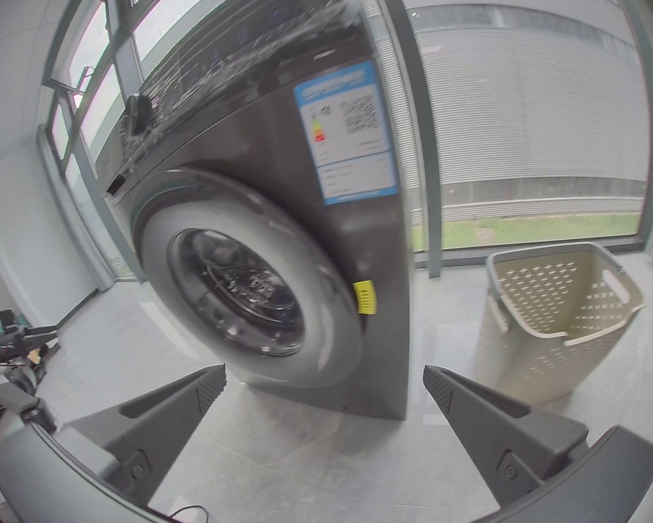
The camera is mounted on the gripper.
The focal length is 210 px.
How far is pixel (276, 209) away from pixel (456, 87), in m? Roughly 0.843 m.
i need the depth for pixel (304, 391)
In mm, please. Roughly 520 mm.
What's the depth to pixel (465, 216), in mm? Roughly 837 mm.
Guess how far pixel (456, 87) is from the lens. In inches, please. Roughly 22.0 in.
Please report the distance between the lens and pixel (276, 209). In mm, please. Roughly 222 mm.
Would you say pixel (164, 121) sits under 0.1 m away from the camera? No.
